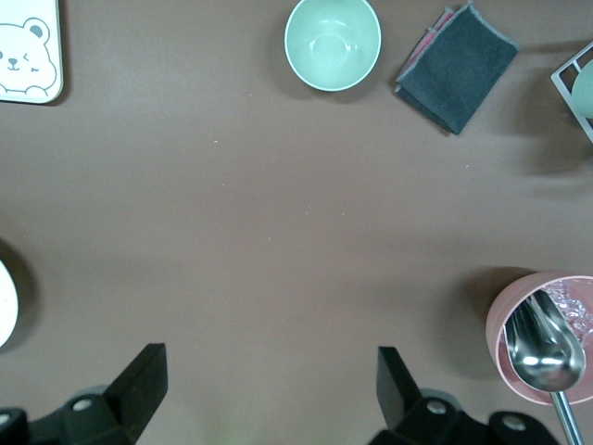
Where in the image can you see a pink cup? Answer 'not visible' if you can't see it.
(500, 326)
